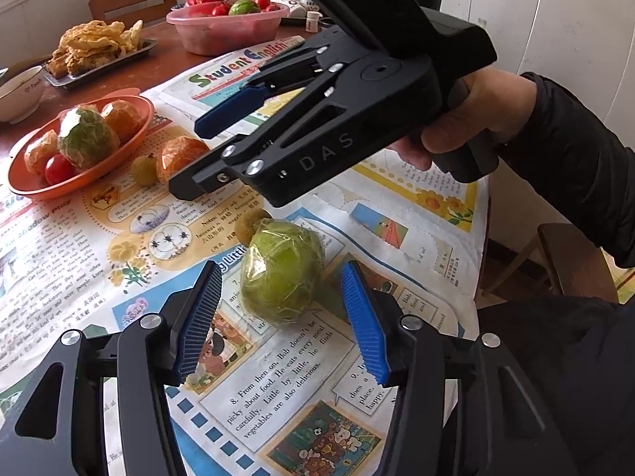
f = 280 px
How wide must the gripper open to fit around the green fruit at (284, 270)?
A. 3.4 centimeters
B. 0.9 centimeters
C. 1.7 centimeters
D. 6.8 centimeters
A. 3.4 centimeters
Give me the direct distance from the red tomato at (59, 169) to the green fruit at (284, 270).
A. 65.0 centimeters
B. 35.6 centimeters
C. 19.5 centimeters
C. 19.5 centimeters
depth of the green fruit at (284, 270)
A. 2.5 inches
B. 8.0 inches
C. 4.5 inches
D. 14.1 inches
C. 4.5 inches
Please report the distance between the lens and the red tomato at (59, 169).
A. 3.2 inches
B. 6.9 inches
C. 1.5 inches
B. 6.9 inches
